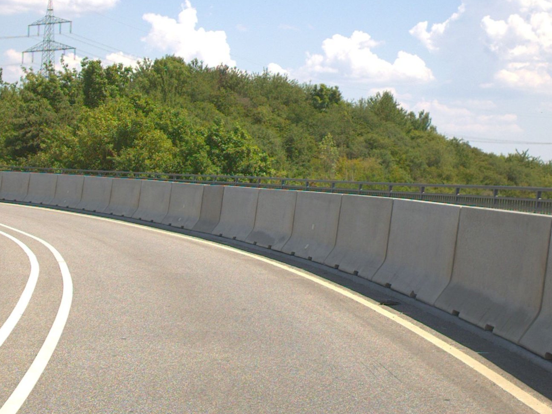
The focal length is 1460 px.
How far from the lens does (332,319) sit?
51.9 feet

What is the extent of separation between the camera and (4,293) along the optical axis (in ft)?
59.7

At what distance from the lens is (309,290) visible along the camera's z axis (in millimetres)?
19602

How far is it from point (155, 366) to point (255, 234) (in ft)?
61.8

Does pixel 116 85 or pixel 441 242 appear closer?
pixel 441 242

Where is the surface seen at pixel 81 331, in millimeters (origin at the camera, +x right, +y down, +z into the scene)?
(-1884, 1194, 14117)

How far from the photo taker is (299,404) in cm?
1000

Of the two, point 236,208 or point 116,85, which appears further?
point 116,85

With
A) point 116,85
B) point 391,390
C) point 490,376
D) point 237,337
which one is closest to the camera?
point 391,390

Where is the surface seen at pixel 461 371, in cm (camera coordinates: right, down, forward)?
(150, 132, 1186)

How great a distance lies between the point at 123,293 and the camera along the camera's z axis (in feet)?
60.8

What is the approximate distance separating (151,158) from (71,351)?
2002 inches

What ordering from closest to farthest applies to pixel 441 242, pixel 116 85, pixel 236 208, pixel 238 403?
1. pixel 238 403
2. pixel 441 242
3. pixel 236 208
4. pixel 116 85

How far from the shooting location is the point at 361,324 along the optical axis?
50.2 ft

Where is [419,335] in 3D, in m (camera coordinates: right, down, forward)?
(1.41, 1.25, 14.42)

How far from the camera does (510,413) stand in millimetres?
9801

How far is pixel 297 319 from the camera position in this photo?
51.4 ft

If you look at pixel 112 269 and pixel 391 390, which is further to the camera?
pixel 112 269

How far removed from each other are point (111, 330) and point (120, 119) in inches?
2011

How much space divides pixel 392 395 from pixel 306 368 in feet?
4.71

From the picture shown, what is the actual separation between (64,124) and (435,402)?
207 ft

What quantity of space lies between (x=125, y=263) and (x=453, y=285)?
337 inches

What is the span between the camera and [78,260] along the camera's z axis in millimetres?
24643
